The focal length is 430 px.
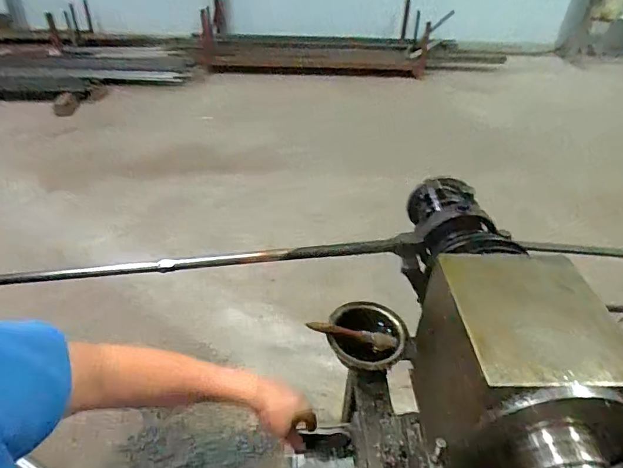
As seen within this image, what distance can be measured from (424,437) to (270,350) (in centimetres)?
116.6

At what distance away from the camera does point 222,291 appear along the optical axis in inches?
68.18

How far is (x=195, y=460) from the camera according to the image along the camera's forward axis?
1.289 metres

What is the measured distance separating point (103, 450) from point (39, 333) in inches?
45.33

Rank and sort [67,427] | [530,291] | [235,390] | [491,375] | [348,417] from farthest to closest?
[67,427] → [348,417] → [235,390] → [530,291] → [491,375]

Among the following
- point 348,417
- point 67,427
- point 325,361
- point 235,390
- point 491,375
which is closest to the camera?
point 491,375

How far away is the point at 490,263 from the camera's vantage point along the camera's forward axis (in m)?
0.481

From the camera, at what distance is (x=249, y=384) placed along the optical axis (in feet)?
1.789

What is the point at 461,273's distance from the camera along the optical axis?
47.8cm

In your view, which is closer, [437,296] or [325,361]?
[437,296]

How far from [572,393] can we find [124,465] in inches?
50.48

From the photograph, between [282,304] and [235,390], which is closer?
[235,390]

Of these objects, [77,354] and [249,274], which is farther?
[249,274]

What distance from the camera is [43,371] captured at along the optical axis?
331 millimetres

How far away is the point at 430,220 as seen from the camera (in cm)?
63.7

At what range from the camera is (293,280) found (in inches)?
68.00

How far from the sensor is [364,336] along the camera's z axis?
718 millimetres

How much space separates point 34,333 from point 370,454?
0.488 meters

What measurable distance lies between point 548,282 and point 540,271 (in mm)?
14

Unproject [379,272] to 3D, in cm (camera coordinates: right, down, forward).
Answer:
(25.5, 14.3, 161.0)

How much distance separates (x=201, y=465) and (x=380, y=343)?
878 mm

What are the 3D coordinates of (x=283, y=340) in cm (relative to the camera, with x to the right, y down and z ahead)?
(-10.7, 40.8, 166.3)

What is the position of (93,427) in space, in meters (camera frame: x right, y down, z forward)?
(-0.659, 0.584, 1.307)
